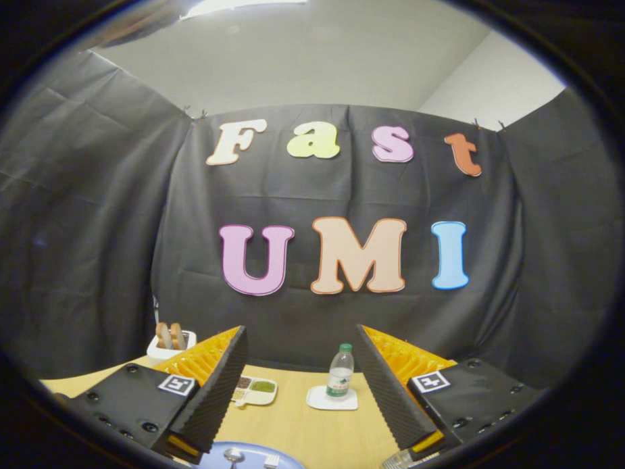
I'd like the distance from the camera to pixel (431,256).
approx. 0.753 m
At what distance from the camera does pixel (258,303) appear?
approx. 0.784 m
Which is closer to the camera if you compare pixel (245,79) and pixel (368,323)?
pixel (368,323)
